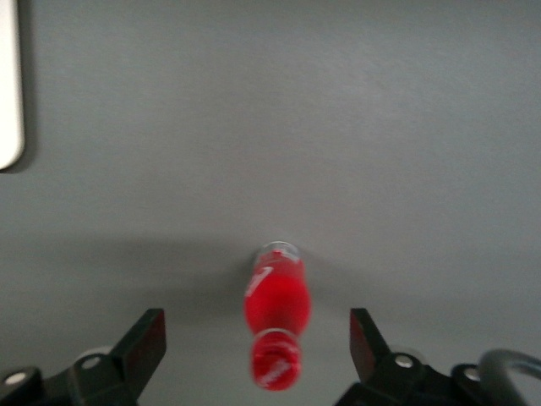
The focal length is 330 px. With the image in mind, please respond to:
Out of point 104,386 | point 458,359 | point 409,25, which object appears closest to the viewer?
point 104,386

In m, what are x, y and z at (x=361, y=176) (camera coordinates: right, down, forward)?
(0.092, -0.028, 0.344)

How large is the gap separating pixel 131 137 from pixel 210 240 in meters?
0.137

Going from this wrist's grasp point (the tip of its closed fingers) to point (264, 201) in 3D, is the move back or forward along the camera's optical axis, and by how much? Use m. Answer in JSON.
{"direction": "forward", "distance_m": 0.193}

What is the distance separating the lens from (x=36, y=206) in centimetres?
35.0

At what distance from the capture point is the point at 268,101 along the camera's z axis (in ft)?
1.098

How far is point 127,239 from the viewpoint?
0.354 meters

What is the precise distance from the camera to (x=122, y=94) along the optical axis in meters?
0.335

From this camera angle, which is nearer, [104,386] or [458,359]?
[104,386]

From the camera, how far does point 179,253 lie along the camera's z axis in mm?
356

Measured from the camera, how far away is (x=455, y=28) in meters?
0.324

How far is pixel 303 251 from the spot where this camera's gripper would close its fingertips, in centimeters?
20.4

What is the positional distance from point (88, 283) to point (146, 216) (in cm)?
10.3

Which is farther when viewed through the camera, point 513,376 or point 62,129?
point 513,376

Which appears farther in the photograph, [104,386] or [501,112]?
[501,112]

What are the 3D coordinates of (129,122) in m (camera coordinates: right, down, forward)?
(-0.151, -0.085, 0.338)

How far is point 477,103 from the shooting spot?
333 mm

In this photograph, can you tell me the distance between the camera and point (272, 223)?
0.351 metres

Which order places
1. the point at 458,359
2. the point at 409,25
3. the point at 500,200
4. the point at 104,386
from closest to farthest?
1. the point at 104,386
2. the point at 409,25
3. the point at 500,200
4. the point at 458,359

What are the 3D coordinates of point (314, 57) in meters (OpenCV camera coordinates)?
(0.041, -0.148, 0.329)

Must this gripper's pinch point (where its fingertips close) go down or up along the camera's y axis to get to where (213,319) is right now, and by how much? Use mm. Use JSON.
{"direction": "down", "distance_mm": 77}

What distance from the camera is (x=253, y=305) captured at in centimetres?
22.8

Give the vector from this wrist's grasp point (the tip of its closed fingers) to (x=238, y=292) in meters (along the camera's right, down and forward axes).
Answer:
(-0.030, 0.045, 0.206)

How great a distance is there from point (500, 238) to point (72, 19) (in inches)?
19.82

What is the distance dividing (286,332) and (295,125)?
0.216 metres

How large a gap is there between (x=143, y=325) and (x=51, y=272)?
0.308 m

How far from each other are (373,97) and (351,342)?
0.266 m
